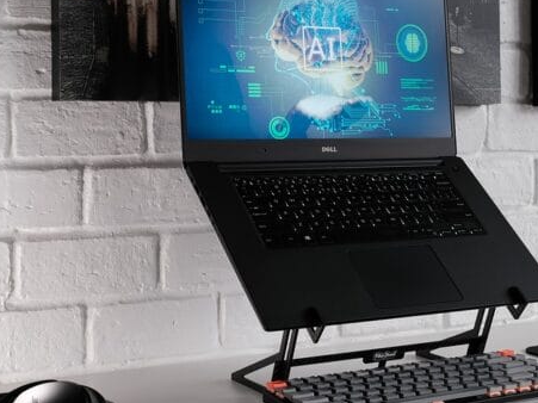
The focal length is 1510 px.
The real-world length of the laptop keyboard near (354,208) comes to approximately 0.25 metres.
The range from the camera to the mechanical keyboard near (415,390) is 1.51 metres.
